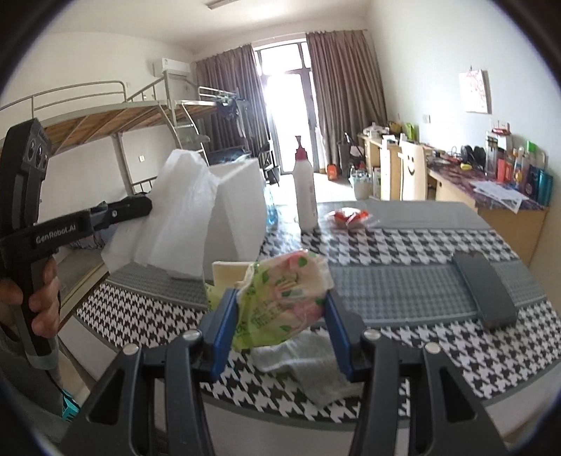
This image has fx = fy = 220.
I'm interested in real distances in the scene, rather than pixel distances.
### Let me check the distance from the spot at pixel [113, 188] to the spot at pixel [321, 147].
3.34 m

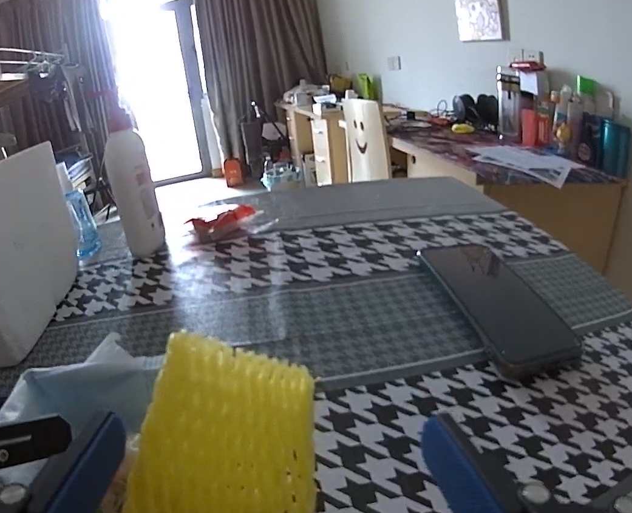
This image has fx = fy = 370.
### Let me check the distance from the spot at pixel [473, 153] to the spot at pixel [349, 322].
0.69 m

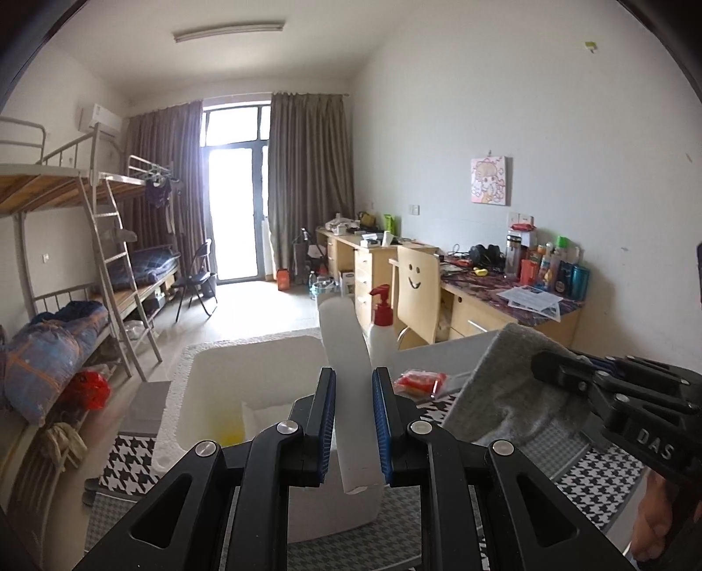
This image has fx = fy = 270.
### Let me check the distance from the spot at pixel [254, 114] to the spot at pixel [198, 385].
4.05 m

